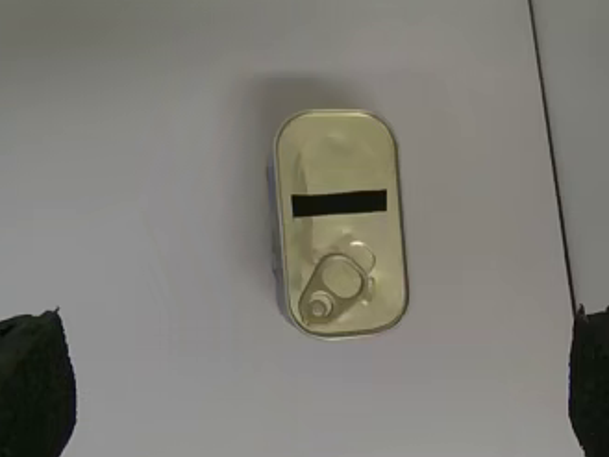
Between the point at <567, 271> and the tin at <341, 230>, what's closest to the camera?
The tin at <341, 230>
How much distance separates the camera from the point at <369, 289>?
0.320 metres
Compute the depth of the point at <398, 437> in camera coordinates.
0.362 metres
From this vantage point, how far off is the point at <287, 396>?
0.354 metres
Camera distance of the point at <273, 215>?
0.340 metres
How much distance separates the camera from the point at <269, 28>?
0.374 metres
